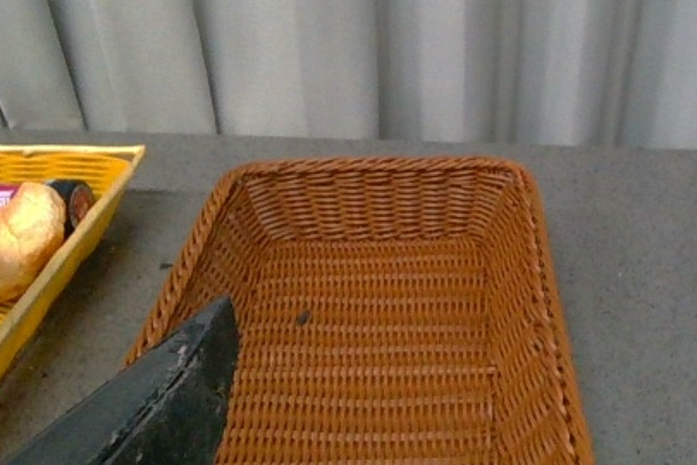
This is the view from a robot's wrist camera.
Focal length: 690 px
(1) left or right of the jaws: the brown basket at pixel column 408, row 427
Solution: Left.
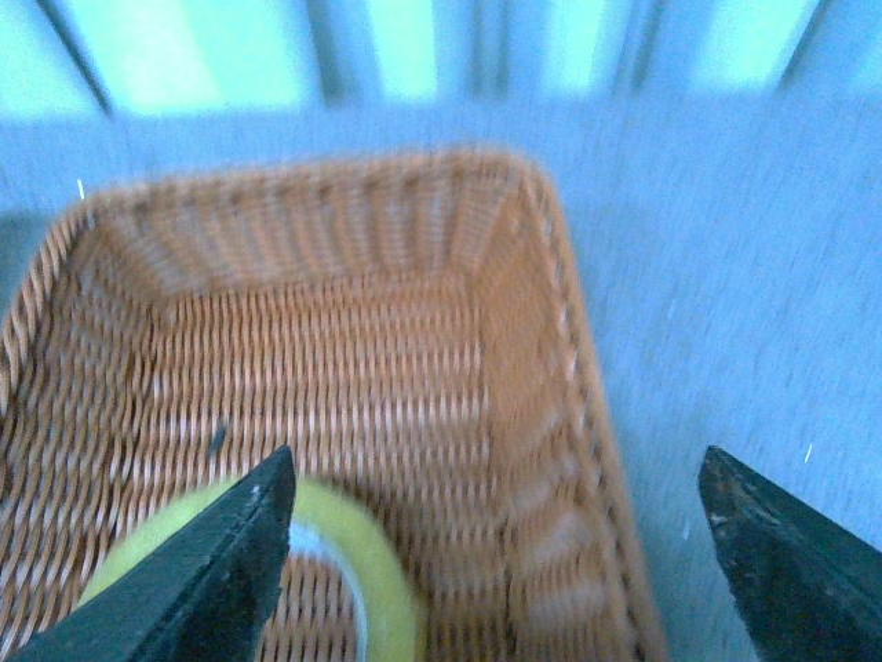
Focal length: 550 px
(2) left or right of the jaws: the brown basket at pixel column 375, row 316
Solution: Left.
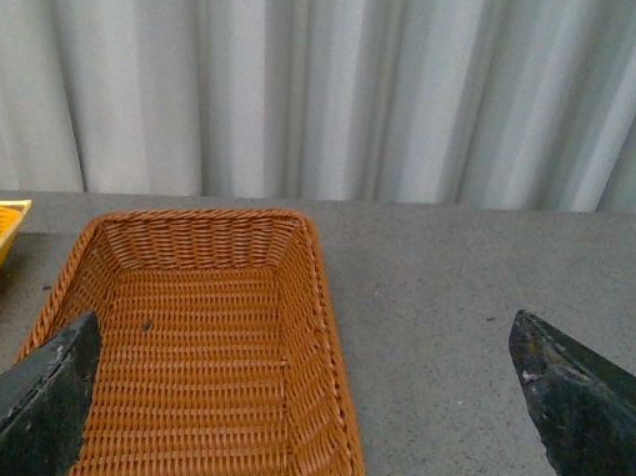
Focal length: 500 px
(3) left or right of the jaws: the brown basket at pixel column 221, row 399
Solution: Left.
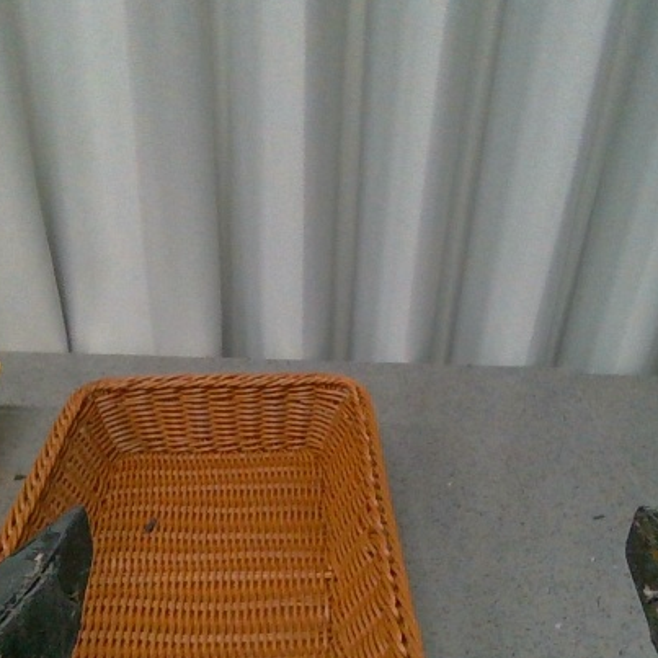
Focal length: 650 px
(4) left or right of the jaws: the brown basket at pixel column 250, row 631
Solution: Left.
